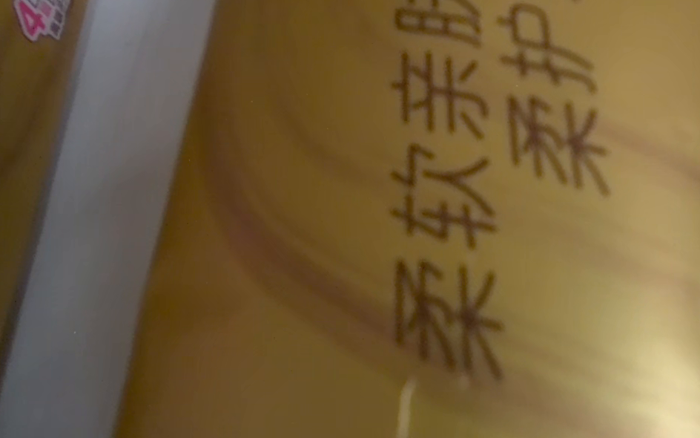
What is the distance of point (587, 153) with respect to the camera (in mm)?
52

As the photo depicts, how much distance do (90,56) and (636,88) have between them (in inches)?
6.15

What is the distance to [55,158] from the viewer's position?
6.06 inches

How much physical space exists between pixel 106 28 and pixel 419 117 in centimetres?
14.0

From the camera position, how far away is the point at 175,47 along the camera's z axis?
15.6cm

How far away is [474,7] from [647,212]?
29 mm

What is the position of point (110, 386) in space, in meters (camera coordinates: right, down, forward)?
(-0.056, 0.037, 0.136)

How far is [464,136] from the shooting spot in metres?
0.054

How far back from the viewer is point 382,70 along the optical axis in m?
0.057

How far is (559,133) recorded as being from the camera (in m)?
0.052

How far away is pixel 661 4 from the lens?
0.054 m

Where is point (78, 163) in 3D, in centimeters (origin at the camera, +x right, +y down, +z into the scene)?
(-7.3, -1.5, 15.2)

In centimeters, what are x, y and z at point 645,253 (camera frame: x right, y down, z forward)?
(3.3, 0.4, 5.1)

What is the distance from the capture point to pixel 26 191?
14.2cm

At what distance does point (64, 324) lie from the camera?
14.2 centimetres
